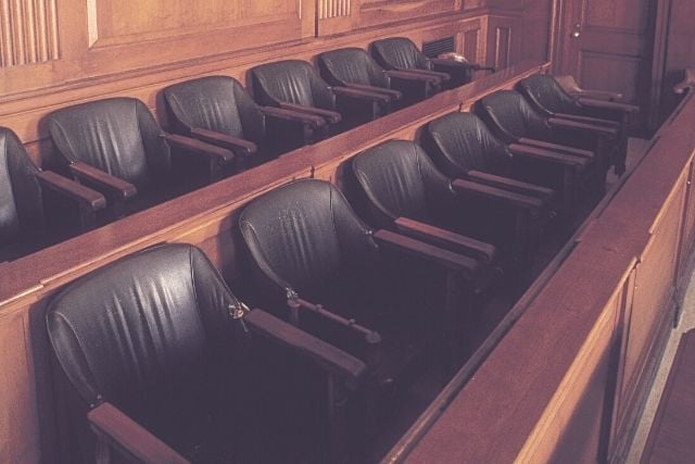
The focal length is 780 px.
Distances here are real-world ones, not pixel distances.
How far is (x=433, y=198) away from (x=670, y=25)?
355 centimetres

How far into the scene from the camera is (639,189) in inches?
90.3

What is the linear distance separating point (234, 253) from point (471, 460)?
3.80 feet

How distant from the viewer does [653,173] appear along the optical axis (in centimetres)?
245

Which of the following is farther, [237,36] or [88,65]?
[237,36]

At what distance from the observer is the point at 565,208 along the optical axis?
3.06 metres

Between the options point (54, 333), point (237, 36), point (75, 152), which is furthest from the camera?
point (237, 36)

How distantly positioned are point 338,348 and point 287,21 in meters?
2.48

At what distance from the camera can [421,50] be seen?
5.18 m

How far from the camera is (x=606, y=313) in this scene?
5.28 feet

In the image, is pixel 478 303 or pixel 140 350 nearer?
pixel 140 350

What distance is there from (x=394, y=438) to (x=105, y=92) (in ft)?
5.64

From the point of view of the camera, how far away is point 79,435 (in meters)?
1.60

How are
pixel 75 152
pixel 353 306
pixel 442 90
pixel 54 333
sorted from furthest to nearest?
pixel 442 90 → pixel 75 152 → pixel 353 306 → pixel 54 333

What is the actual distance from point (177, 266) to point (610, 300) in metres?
0.94

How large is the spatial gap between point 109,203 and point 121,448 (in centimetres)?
122

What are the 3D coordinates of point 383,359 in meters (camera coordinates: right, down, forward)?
(0.09, 0.32, 1.96)

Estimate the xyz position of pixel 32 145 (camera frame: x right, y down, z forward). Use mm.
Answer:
(-1099, -303, 2715)

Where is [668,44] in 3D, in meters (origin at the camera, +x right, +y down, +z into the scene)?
(2.22, -1.30, 5.40)

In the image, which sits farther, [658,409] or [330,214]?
[330,214]

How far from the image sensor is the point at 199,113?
10.2ft

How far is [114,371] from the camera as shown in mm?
1637

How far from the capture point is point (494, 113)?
340 cm
